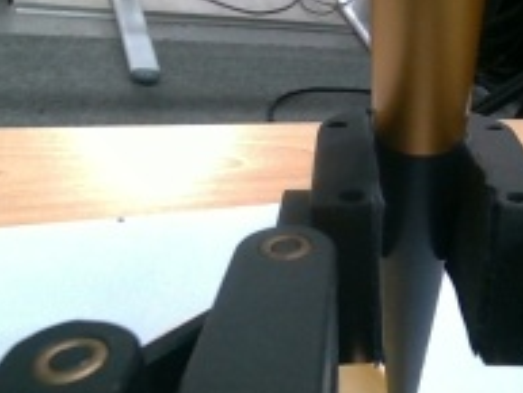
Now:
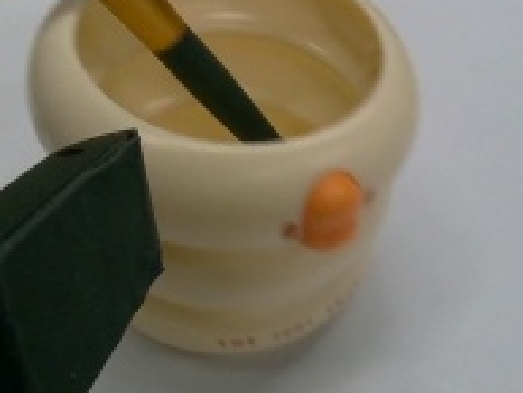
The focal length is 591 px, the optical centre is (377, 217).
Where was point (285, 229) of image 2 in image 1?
out of view
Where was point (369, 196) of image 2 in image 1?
out of view
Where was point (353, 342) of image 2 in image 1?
out of view
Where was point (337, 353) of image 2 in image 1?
out of view
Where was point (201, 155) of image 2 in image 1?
out of view
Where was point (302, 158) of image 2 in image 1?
out of view
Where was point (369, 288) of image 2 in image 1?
out of view
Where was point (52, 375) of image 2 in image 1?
on the gripper
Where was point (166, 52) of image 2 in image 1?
out of view
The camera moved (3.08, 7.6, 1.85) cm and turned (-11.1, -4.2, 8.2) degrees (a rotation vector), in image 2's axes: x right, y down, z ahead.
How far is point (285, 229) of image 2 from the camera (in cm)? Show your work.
In image 1: out of view, so can't triangulate
Depth by eye ≈ 13.7 cm
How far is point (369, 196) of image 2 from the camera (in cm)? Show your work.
In image 1: out of view, so can't triangulate
Depth by eye ≈ 14.9 cm
